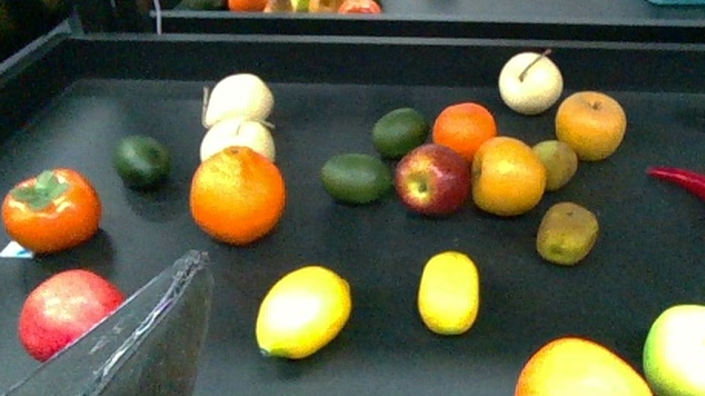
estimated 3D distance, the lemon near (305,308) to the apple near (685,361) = 0.32 metres
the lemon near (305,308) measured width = 0.10 metres
